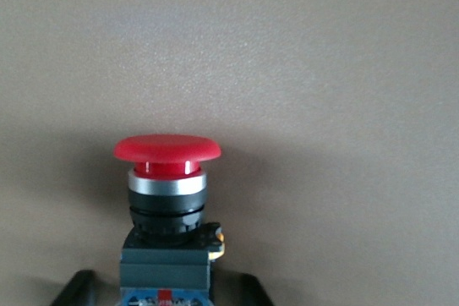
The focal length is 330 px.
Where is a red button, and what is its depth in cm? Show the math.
Location: (161, 156)
Endpoints: (117, 157), (215, 157)
Size in pixels = 215 - 117 = 98 px
Real size ≈ 3.5 cm
Depth = focal length * real size / size in pixels = 330 * 3.5 / 98 = 11.8 cm
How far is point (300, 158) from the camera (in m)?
0.137
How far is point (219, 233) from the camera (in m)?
0.132
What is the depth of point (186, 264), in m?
0.117
